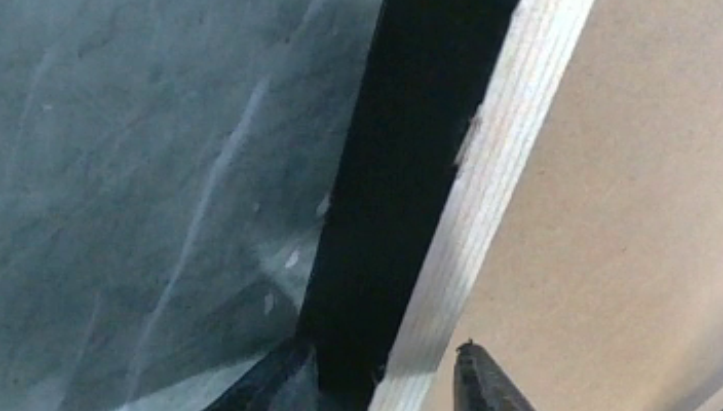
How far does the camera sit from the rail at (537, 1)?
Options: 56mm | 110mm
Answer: 110mm
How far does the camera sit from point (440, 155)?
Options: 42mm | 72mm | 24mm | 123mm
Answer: 123mm
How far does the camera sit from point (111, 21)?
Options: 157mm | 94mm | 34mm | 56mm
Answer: 94mm
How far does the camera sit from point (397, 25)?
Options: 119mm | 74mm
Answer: 119mm
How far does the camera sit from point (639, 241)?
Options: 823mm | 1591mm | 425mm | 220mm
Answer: 220mm
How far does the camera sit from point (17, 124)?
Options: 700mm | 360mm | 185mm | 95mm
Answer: 95mm
